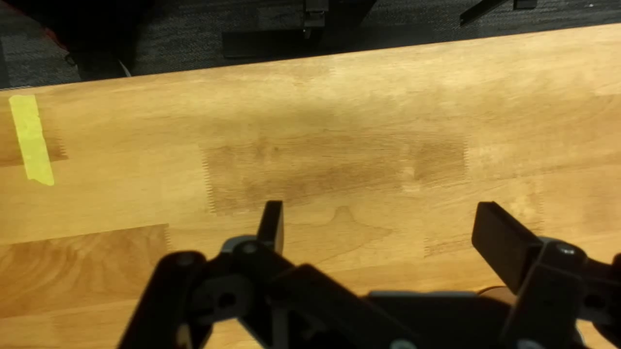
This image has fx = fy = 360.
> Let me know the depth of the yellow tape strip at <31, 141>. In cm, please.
35.0 centimetres
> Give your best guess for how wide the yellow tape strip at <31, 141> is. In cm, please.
2.5 centimetres
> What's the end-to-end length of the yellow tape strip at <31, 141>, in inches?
3.5 inches
